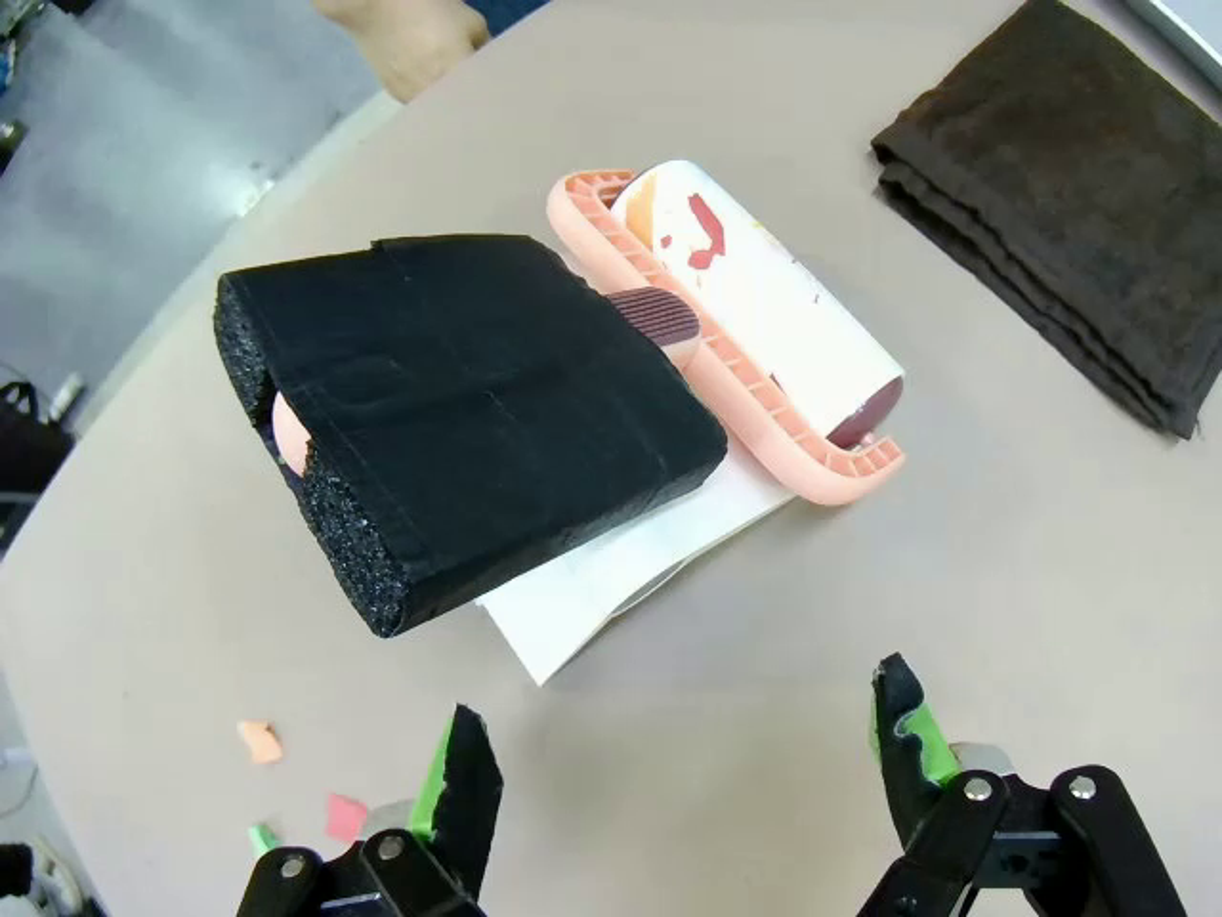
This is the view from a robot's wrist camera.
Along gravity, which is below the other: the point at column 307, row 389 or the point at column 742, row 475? The point at column 742, row 475 is lower.
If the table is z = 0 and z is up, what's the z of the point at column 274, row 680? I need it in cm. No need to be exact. It's 0 centimetres up.
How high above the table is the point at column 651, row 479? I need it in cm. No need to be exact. Its height is 11 centimetres.
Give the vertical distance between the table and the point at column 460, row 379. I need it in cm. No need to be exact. Its height is 13 centimetres.
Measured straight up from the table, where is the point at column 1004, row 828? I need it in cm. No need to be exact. It's 15 centimetres up.
